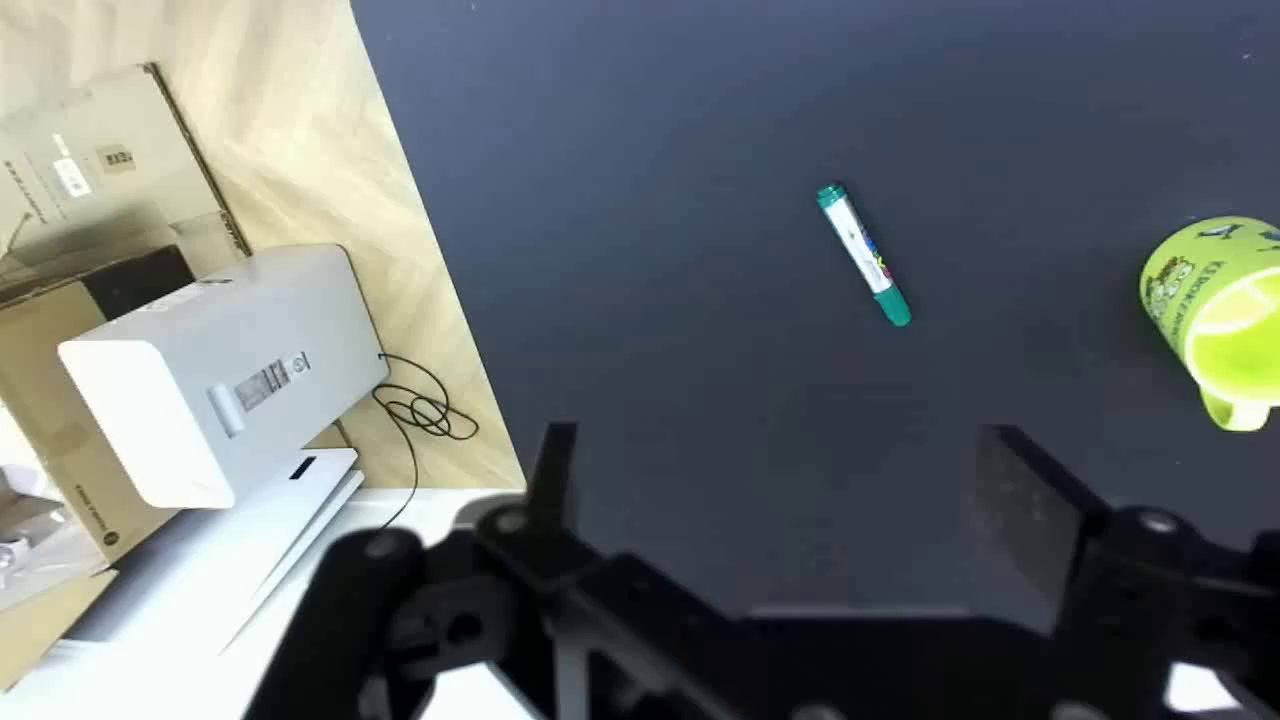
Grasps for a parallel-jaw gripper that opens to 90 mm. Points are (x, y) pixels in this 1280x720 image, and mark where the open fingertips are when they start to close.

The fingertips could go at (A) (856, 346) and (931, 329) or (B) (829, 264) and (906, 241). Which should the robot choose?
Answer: B

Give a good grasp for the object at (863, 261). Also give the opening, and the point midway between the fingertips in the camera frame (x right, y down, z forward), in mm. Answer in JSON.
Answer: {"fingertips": [[840, 266], [891, 242]], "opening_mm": 40, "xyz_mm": [162, -80, 539]}

